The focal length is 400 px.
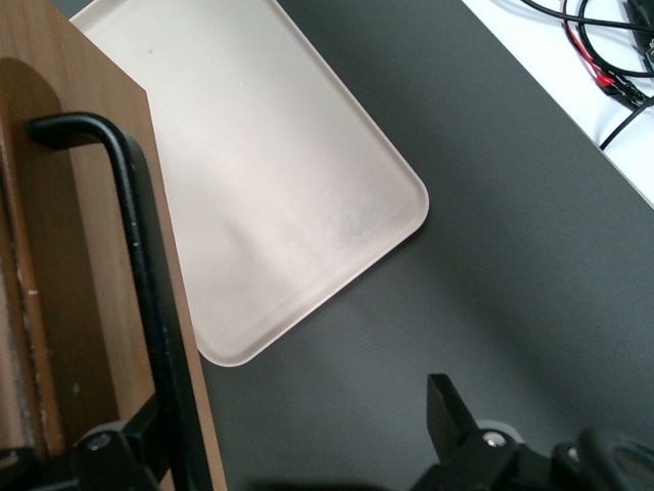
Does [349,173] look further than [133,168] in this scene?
Yes

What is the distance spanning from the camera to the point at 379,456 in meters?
0.384

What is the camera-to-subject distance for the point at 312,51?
395mm

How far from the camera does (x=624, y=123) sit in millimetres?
387

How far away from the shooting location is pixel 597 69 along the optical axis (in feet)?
1.300

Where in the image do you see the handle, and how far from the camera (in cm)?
[153,307], 11.5 cm

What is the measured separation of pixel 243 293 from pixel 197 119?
0.599 ft

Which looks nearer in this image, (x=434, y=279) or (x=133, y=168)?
(x=133, y=168)

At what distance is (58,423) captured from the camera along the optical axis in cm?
11.2

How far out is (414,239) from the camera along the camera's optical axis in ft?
1.282

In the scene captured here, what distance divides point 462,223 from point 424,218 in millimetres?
39

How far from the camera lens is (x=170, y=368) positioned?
114mm

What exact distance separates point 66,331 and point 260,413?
29.8 cm

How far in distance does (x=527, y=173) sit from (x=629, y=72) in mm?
147

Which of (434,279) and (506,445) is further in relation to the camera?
(434,279)

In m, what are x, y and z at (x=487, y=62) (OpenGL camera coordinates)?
(0.157, 0.184, -0.392)

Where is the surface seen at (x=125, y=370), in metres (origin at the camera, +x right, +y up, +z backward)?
(-0.081, -0.049, -0.153)

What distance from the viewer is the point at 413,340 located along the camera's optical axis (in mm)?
388
